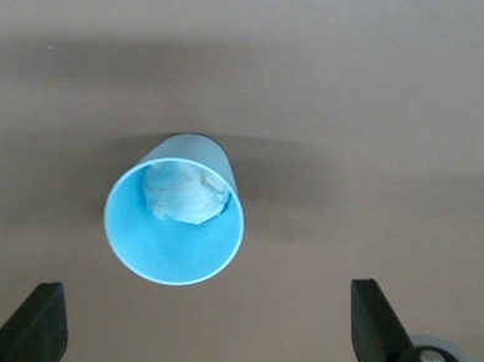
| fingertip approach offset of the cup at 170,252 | 0.13 meters |
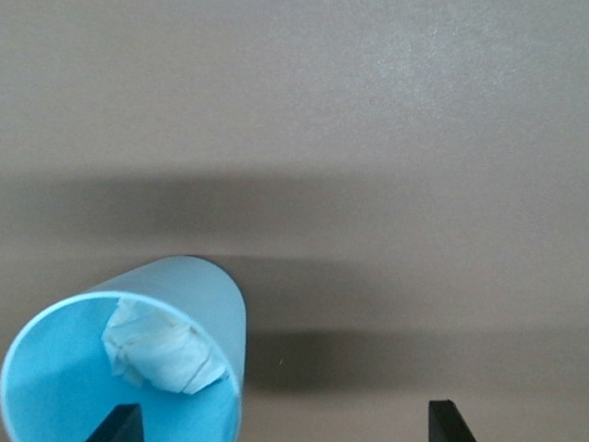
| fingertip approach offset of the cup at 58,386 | 0.02 meters |
